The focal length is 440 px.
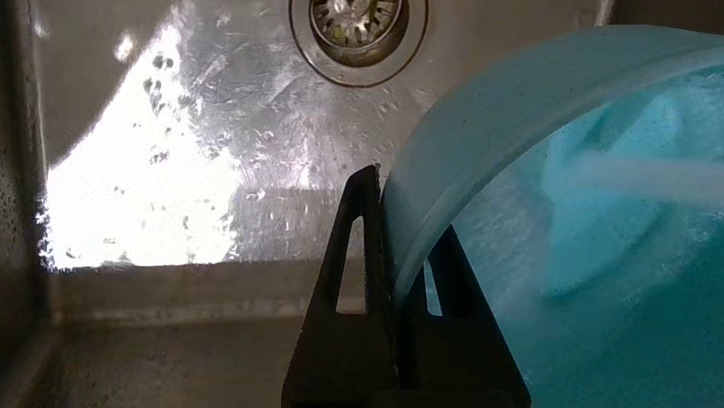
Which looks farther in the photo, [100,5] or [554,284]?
[100,5]

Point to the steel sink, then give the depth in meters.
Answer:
(131, 102), 0.308 meters

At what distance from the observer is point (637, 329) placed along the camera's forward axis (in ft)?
0.54

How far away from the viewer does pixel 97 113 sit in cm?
30.2

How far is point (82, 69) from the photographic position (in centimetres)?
28.9

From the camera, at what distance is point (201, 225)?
0.36 meters

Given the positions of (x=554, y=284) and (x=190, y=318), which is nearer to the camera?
(x=554, y=284)

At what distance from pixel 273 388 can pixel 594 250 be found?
24.2cm

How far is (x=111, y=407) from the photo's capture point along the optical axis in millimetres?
285

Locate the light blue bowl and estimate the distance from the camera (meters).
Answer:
(581, 236), 0.164 meters

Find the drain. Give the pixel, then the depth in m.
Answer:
(356, 11), 0.338 m

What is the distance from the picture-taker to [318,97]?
354 millimetres

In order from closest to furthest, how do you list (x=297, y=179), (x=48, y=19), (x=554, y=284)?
1. (x=554, y=284)
2. (x=48, y=19)
3. (x=297, y=179)

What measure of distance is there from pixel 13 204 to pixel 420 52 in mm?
322

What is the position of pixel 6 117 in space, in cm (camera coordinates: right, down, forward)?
(-22.8, -5.5, 26.6)

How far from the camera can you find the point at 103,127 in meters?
0.31

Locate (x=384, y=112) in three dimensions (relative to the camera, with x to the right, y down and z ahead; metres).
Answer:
(0.019, -0.079, 0.379)

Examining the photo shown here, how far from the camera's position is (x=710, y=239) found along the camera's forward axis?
0.505 feet

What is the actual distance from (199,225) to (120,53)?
14.2cm

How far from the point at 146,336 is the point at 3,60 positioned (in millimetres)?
219
